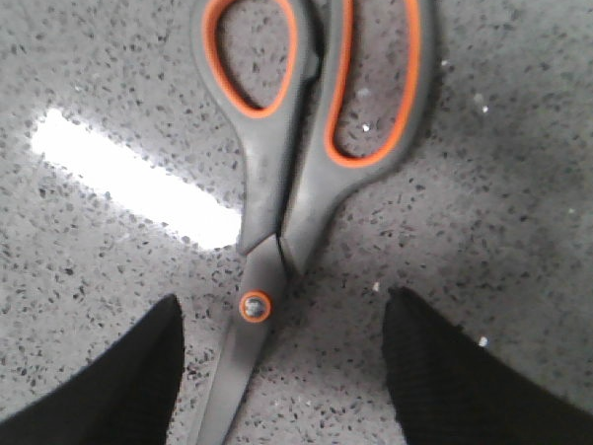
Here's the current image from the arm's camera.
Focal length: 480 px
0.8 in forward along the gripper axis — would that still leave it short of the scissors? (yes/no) Yes
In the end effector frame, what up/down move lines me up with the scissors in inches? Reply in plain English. Move 0.5 in up.
